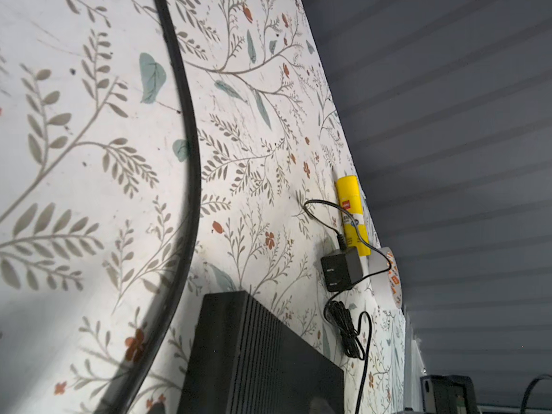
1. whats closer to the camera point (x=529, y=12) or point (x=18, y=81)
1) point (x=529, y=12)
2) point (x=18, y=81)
2
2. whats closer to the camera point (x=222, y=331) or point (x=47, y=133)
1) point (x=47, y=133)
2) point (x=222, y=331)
1
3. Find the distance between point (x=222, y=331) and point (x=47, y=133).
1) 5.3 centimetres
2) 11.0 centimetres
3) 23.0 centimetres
2
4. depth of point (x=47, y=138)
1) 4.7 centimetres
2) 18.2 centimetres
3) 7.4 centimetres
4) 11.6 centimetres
4
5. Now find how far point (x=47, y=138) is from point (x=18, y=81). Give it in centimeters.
2.0 centimetres
